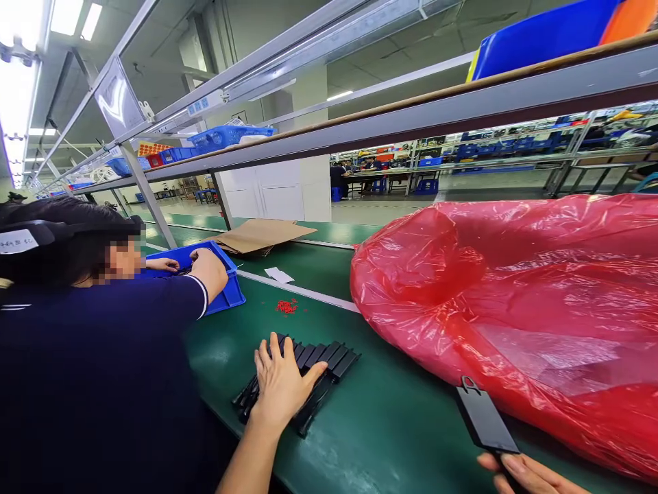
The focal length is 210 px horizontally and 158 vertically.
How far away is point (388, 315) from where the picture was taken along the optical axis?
1.592ft

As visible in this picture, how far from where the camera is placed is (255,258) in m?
0.985

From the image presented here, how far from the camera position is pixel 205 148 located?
675 millimetres

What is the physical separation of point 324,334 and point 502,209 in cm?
62.4

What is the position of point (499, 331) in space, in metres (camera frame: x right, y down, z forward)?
(0.297, 0.210, 0.535)

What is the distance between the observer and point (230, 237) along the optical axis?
107.7cm

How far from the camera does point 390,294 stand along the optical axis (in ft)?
1.746

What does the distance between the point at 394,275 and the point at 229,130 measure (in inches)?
29.81

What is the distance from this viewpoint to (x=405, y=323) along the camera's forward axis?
0.473 metres

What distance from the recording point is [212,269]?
45.1 centimetres

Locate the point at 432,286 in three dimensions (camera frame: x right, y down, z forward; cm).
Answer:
(17.3, 9.6, 47.8)

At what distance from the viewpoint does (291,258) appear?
3.403 feet

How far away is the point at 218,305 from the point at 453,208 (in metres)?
0.766

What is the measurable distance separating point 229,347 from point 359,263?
0.431m

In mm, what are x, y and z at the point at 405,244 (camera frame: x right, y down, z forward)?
(173, -9, 625)

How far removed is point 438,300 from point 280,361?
0.330 metres

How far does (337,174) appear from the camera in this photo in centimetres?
522.0

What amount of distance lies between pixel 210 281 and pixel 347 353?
34.0 centimetres
